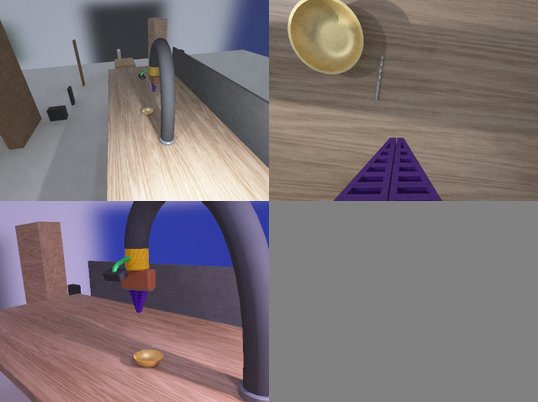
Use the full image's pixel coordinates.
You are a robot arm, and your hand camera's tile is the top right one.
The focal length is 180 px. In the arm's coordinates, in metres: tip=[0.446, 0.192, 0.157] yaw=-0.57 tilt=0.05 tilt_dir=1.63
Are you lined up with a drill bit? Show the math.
Drill bit: pixel (378, 80)
Spot straight below the gripper: (405, 94)
Gap right in the image ≈ -0.035 m
Gap up in the image ≈ 0.020 m
Image right, in the arm's axes = (cos(yaw), sin(yaw)) = (cos(-0.57), sin(-0.57)) = (0.842, -0.540)
Image up, in the arm's axes = (-sin(yaw), cos(yaw)) = (0.540, 0.842)
Move = gap right × image right + gap up × image up = -0.035 × (0.842, -0.540) + 0.020 × (0.540, 0.842) = (-0.019, 0.036) m
Target = tip + move = (0.446, 0.192) + (-0.019, 0.036) = (0.427, 0.228) m
Distance to move = √((-0.019)² + 0.036²) = 0.041 m
Lined up (within 0.02 m)? 0.041 ≥ 0.02, so no
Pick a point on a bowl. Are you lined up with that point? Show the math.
Bowl: pixel (325, 35)
Spot straight below the gripper: (405, 94)
Gap right in the image ≈ -0.097 m
Gap up in the image ≈ 0.077 m
Image right, in the arm's axes = (cos(yaw), sin(yaw)) = (cos(-0.57), sin(-0.57)) = (0.842, -0.540)
Image up, in the arm's axes = (-sin(yaw), cos(yaw)) = (0.540, 0.842)
Move = gap right × image right + gap up × image up = -0.097 × (0.842, -0.540) + 0.077 × (0.540, 0.842) = (-0.040, 0.117) m
Target = tip + move = (0.446, 0.192) + (-0.040, 0.117) = (0.406, 0.309) m
Distance to move = √((-0.040)² + 0.117²) = 0.124 m
Lined up (within 0.02 m)? 0.124 ≥ 0.02, so no
